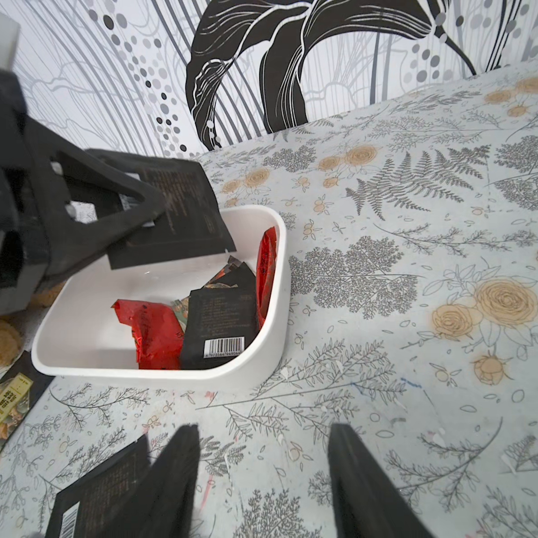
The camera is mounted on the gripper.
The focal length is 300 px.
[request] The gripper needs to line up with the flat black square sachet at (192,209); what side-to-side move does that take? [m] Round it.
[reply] 0.05 m to the left
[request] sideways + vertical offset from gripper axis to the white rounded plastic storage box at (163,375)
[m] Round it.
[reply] 0.07 m to the left and 0.07 m down
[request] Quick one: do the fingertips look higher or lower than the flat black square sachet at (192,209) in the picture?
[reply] lower
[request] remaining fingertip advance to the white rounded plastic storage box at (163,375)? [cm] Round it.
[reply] 10 cm
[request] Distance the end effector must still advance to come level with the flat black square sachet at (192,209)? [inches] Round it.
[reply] 6 in
